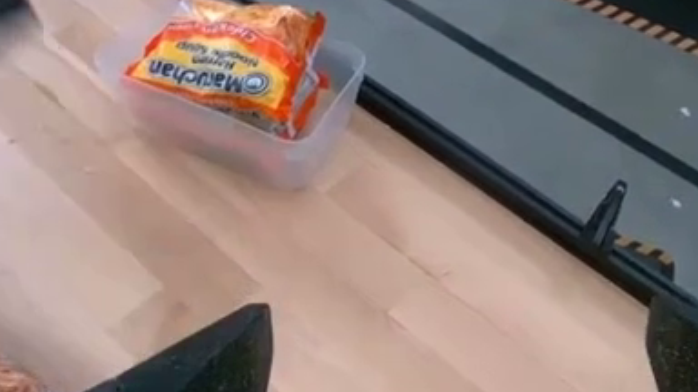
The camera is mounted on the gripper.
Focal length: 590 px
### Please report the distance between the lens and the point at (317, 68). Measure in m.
0.533 metres

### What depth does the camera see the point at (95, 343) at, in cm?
39.8 centimetres

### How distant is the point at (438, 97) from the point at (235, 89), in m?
1.525 metres

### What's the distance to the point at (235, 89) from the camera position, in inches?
17.6 inches

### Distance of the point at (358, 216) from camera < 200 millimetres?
no

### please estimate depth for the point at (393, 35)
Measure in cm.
210.2 centimetres

